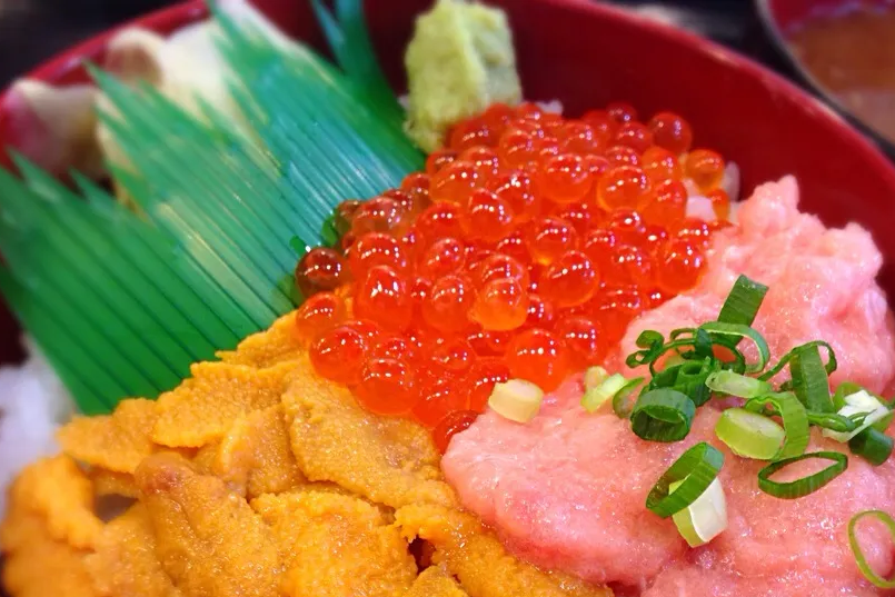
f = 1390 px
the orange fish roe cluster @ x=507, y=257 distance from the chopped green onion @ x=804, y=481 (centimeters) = 5
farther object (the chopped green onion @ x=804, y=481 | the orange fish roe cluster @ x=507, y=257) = orange fish roe cluster
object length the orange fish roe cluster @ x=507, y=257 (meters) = 0.06
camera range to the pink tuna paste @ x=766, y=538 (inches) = 6
